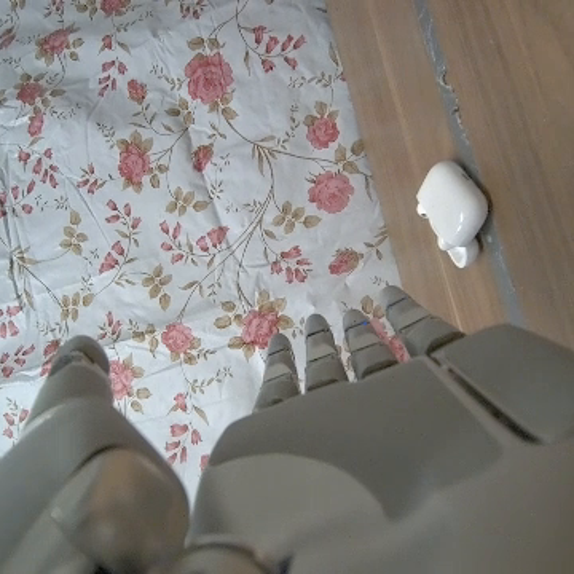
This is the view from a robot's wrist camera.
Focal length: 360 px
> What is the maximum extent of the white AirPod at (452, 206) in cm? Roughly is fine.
End to end, the white AirPod at (452, 206) spans about 5 cm.
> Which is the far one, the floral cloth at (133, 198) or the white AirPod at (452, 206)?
Seen from the camera, of the floral cloth at (133, 198) and the white AirPod at (452, 206) the further one is the floral cloth.
